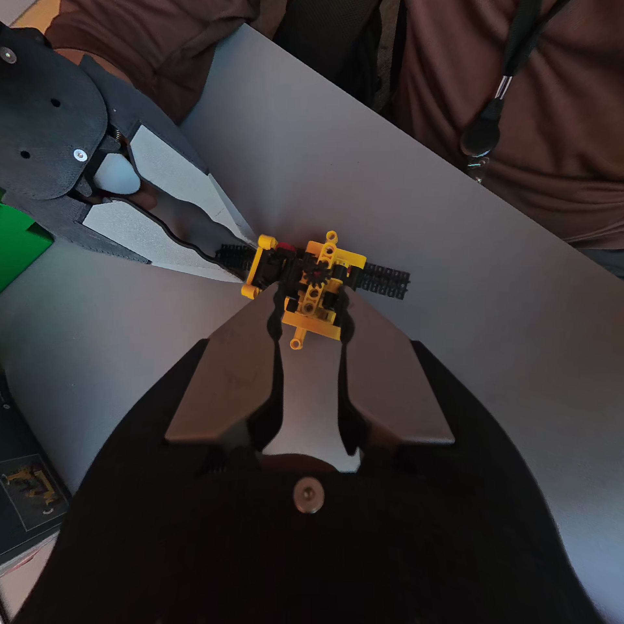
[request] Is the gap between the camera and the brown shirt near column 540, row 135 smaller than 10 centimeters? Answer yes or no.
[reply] no
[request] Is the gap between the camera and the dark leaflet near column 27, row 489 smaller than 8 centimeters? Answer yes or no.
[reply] no
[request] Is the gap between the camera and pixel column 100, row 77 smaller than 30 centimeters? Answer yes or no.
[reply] yes
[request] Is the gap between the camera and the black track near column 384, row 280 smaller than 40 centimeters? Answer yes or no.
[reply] yes
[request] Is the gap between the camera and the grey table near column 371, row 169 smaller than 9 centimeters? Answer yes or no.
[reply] no
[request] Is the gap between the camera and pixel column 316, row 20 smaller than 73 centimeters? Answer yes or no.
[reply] yes
